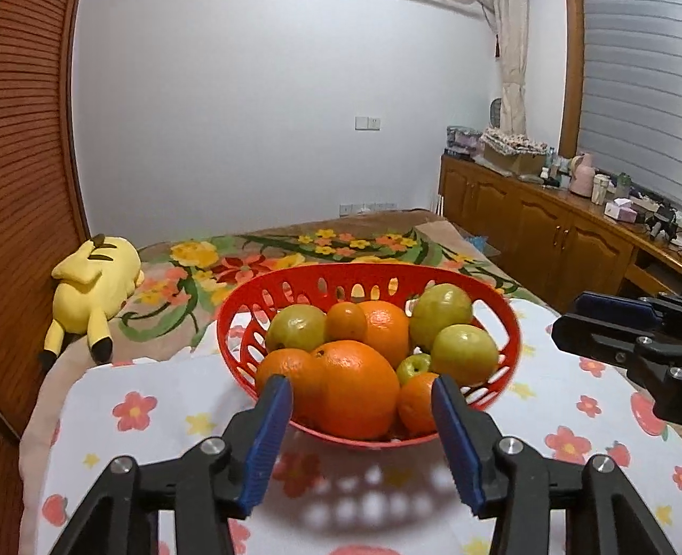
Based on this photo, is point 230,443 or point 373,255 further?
point 373,255

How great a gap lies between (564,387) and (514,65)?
2179 millimetres

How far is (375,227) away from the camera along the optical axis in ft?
4.658

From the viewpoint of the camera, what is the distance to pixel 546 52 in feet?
4.682

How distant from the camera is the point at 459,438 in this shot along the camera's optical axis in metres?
0.082

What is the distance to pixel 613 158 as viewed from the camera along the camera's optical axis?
1.278 meters

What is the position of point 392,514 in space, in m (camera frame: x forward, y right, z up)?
(0.198, 0.036, -0.178)

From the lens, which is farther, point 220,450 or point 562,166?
point 562,166

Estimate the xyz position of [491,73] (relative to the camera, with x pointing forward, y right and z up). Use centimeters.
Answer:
(195.3, 110.3, 157.4)

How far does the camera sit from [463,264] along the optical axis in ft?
3.838

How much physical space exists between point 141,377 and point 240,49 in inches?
75.34

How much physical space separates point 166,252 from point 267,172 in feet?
3.261

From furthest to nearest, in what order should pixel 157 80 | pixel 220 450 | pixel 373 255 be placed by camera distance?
pixel 157 80, pixel 373 255, pixel 220 450

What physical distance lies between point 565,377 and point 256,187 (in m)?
1.977

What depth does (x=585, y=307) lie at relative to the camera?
0.156 metres

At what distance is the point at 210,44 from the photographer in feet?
4.703

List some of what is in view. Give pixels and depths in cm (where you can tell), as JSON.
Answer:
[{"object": "red slotted basket", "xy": [504, 316], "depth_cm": 26.2}, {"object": "flower-print cloth", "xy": [136, 412], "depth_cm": 26.7}, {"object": "louvred wardrobe", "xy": [2, 166]}, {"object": "bed", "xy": [365, 247], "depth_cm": 128.3}, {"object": "yellow plush toy", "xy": [82, 295], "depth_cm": 66.2}]

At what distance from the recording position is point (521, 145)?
1.518 meters
